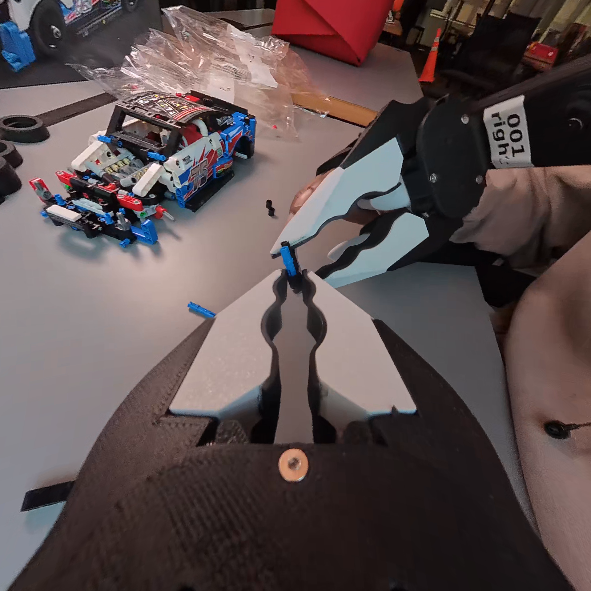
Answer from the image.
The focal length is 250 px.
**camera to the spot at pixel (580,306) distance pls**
about 0.205 metres

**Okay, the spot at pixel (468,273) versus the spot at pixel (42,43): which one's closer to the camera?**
the spot at pixel (468,273)

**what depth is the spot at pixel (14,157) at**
about 0.264 metres

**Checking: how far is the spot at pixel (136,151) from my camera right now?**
about 0.255 metres

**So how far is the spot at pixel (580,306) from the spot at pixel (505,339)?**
about 0.064 metres

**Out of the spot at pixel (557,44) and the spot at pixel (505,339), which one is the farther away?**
the spot at pixel (557,44)

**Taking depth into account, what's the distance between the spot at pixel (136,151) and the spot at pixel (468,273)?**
about 0.398 metres

